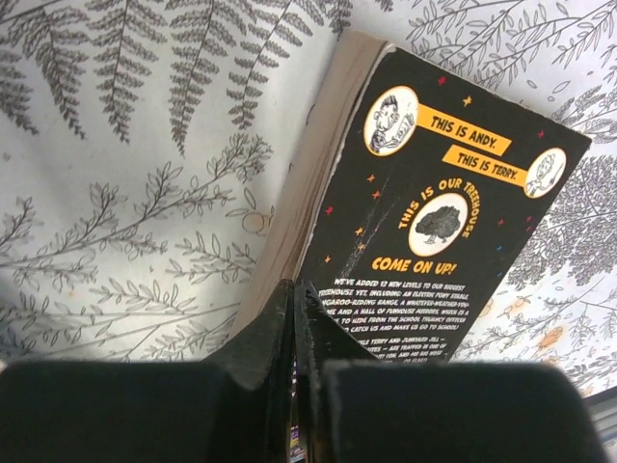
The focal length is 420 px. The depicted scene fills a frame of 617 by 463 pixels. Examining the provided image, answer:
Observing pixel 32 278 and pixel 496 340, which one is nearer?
pixel 32 278

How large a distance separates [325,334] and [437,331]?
5.59 inches

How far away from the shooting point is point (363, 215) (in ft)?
0.529

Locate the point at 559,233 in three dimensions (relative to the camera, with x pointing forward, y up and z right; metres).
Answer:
(0.247, -0.001, 0.147)

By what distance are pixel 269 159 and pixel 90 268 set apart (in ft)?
0.251

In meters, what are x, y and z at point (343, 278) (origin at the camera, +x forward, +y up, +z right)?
(0.172, -0.019, 0.014)

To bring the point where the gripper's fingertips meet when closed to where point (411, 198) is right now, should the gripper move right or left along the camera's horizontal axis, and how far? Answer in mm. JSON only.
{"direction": "right", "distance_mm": 46}

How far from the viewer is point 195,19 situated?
123 millimetres

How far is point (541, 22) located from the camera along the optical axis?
0.554 ft

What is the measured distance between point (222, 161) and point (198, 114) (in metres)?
0.019

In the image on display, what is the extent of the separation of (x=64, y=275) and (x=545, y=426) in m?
0.157

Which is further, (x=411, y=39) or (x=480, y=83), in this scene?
(x=480, y=83)

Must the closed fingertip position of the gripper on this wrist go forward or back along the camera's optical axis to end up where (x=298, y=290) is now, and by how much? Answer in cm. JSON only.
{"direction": "back", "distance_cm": 1.9}

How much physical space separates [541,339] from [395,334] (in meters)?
0.165

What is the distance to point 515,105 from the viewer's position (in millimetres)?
167

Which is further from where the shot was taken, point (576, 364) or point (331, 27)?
point (576, 364)

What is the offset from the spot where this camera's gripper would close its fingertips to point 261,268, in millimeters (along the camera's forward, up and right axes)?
(25, 4, -15)

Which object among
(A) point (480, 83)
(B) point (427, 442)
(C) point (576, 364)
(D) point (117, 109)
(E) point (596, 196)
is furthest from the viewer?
(C) point (576, 364)

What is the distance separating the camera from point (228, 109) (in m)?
0.140

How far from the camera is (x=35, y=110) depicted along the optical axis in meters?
0.119

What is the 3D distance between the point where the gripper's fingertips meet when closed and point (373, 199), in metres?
0.045

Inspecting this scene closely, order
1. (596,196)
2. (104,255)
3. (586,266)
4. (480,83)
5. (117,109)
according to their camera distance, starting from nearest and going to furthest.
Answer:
(117,109), (104,255), (480,83), (596,196), (586,266)

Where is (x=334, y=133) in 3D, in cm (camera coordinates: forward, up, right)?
(14.6, 3.4, 0.9)

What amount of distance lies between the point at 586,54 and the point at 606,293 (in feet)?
0.646

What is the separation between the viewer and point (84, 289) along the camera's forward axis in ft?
0.500

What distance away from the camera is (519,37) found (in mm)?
168

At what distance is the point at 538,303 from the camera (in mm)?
277
